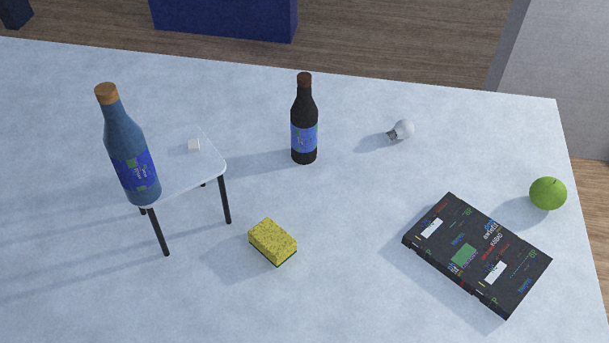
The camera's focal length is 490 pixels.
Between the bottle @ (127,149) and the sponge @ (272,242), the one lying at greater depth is the sponge.
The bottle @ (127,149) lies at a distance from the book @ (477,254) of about 663mm.
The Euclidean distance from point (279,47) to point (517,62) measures 1344mm.
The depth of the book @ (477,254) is 949mm.
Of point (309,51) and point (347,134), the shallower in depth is point (347,134).
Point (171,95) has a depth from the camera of 1292mm.
